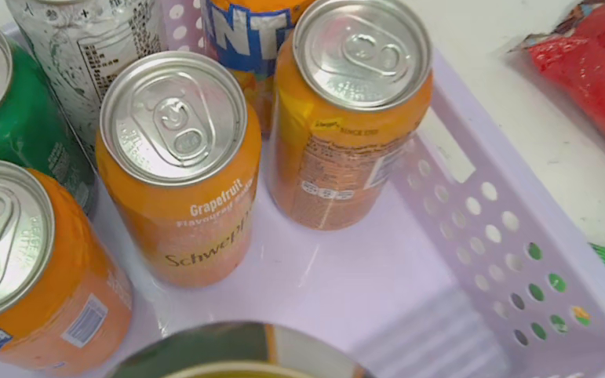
**Given 20 cm, is the surface at (435, 37) nearer the camera than that?**
No.

**Okay, how far behind the surface at (122, 45) does the surface at (488, 52) sit?**
~18.1 cm.

**Answer this for the image: the surface at (109, 321) closer to the camera than the surface at (338, 308)?**
Yes.

**Checking: how far is the surface at (142, 314) from my camera right now?**
~27.3 cm.

**how far is it the surface at (142, 314) to the surface at (109, 321)**
~4.9 cm.

